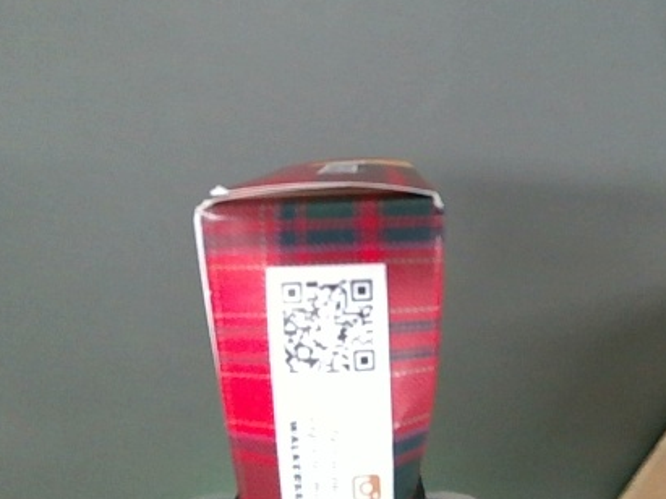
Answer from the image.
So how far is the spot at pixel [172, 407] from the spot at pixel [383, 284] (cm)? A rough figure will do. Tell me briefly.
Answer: I'd say 60 centimeters.
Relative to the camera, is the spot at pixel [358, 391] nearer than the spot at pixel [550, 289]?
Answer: Yes.
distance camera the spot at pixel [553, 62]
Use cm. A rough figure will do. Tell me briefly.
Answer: Maybe 49 centimeters.
